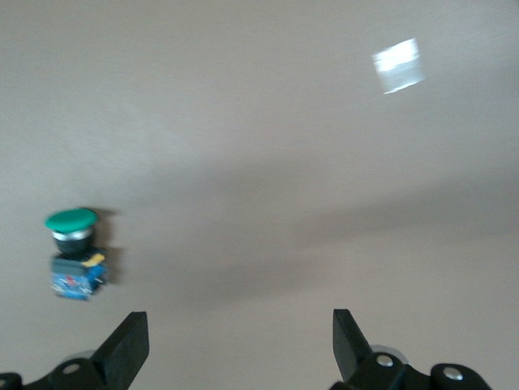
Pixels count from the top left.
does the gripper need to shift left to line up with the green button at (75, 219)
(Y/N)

Y

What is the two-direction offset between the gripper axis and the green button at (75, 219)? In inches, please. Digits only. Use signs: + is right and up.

(-6.0, 1.3)

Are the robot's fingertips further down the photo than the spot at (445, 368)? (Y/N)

N

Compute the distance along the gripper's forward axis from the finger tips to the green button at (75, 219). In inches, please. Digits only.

4.4

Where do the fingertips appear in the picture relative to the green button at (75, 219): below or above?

below

